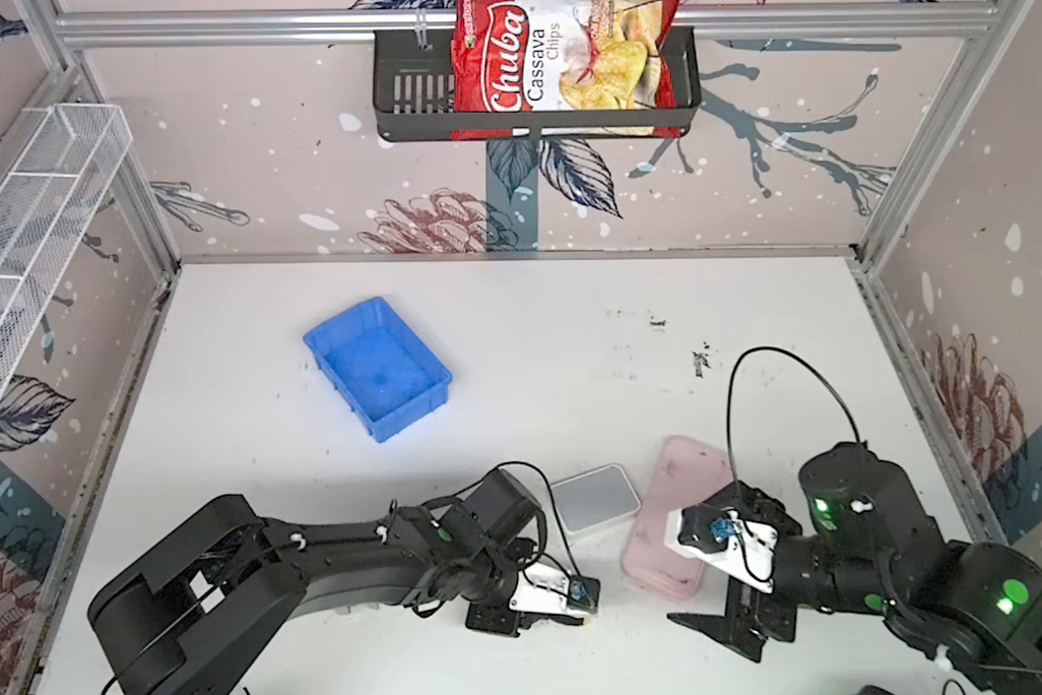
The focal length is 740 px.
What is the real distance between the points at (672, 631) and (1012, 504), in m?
0.494
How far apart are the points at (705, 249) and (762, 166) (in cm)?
17.9
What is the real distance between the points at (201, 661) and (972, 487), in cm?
102.0
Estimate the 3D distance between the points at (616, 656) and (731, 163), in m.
0.744
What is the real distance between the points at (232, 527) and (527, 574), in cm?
37.0
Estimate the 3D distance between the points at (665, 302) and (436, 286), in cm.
38.1
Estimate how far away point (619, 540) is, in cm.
91.6
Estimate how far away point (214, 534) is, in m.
0.485
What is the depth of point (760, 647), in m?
0.628
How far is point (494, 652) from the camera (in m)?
0.840
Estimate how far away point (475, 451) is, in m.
1.002
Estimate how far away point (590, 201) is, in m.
1.210
